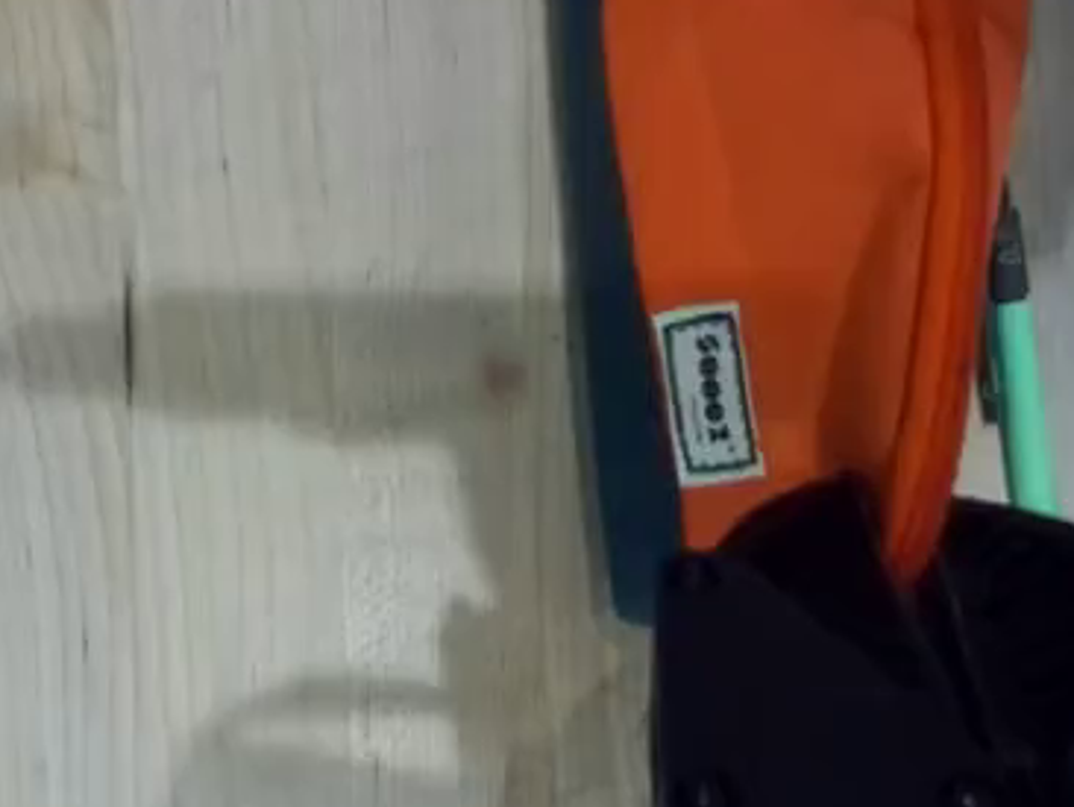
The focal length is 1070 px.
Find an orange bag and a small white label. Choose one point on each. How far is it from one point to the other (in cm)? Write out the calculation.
Orange bag: at (817, 30), depth ~ 19.5 cm
Small white label: at (699, 336), depth ~ 20.8 cm
Difference across the image ~ 5.8 cm
Depth difference = 20.8 - 19.5 = 1.3 cm
Total distance = sqrt(difference across the image**2 + depth difference**2) = sqrt(5.8**2 + 1.3**2) = 5.9 cm
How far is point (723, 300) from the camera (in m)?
0.206
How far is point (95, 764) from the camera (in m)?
0.240
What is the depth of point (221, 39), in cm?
24.9
